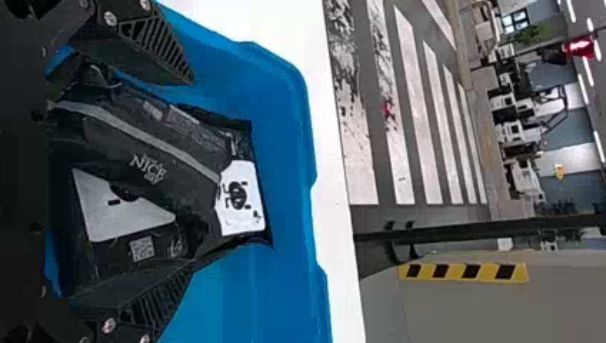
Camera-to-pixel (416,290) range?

2.13 metres

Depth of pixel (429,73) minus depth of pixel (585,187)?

-1.21 metres

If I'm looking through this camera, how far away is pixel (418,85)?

3.43 metres

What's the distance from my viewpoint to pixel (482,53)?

5.57 metres

